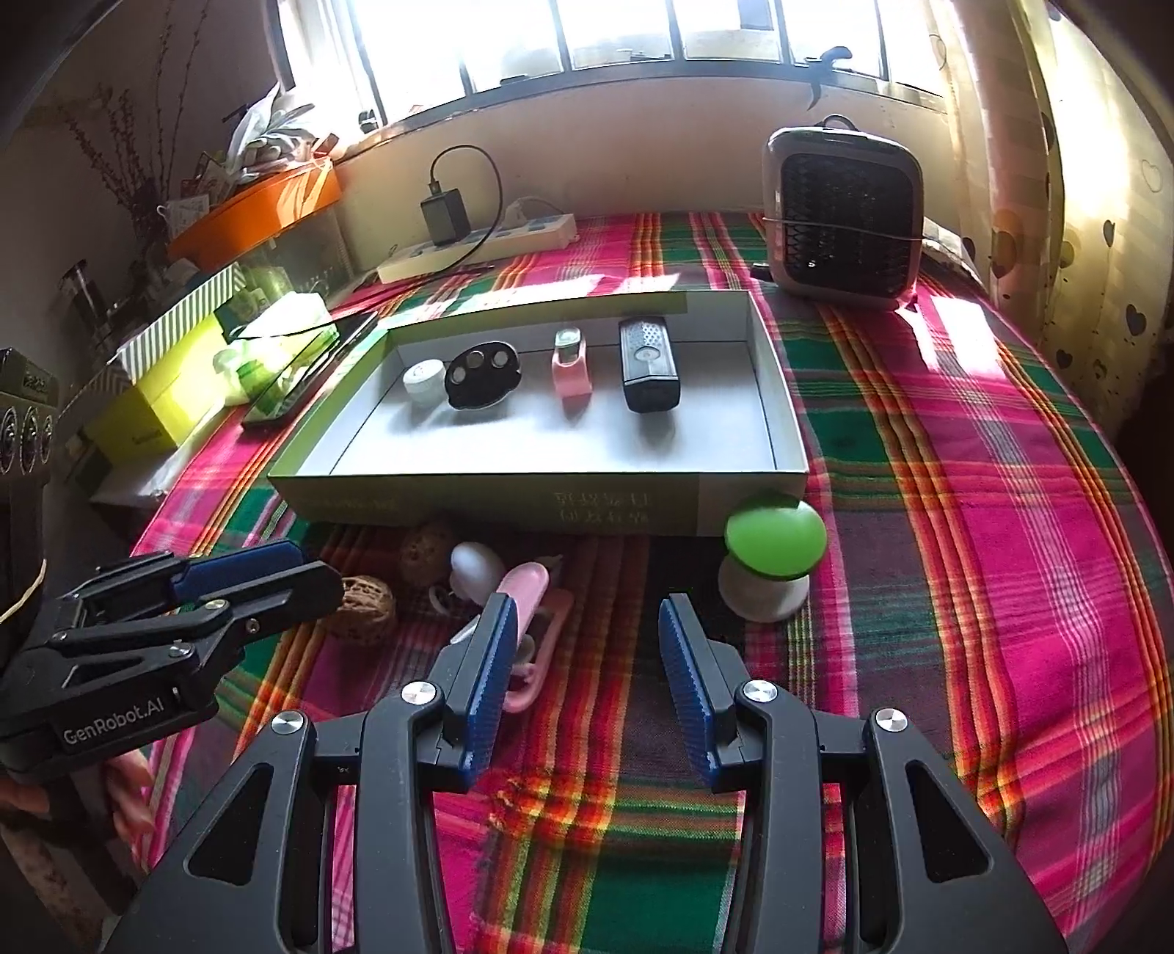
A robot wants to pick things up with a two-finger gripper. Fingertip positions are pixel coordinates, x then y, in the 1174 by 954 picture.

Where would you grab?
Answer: [[723, 444], [830, 448]]

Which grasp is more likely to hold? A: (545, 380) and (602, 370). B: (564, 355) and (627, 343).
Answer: A

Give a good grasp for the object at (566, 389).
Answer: [[540, 382], [608, 371]]

